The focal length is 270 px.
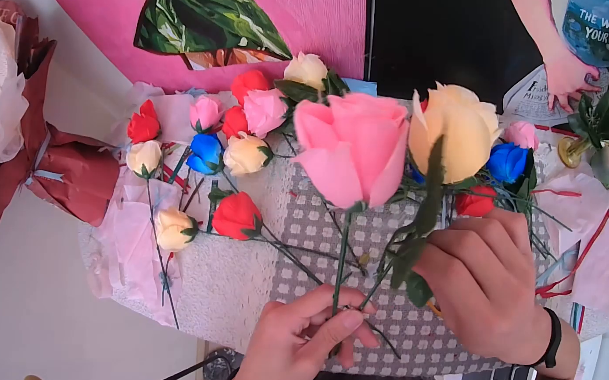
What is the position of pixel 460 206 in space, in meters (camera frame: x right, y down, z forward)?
(0.194, 0.021, 0.298)

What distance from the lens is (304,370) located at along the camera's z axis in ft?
0.549

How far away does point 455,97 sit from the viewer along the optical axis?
12.1cm

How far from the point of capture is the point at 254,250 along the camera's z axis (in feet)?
1.141

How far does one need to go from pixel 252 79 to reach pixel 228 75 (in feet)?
0.264

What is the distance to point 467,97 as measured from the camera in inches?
4.69

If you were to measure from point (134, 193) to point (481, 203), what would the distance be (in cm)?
50.9

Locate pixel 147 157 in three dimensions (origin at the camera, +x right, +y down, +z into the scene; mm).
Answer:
(-244, -49, 368)

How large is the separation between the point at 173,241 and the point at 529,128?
53.2 centimetres

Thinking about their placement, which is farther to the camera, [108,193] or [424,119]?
[108,193]

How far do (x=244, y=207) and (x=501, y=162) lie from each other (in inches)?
13.31

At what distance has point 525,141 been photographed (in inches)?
11.30

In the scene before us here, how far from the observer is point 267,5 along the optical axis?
255mm

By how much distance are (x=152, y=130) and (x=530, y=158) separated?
0.570m

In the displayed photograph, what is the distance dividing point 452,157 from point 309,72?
0.714 feet

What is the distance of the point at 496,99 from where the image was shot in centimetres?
34.7

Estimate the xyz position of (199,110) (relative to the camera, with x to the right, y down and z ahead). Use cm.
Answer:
(-16.0, -12.0, 37.6)

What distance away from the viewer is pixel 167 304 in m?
0.331

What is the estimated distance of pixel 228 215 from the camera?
0.308 m
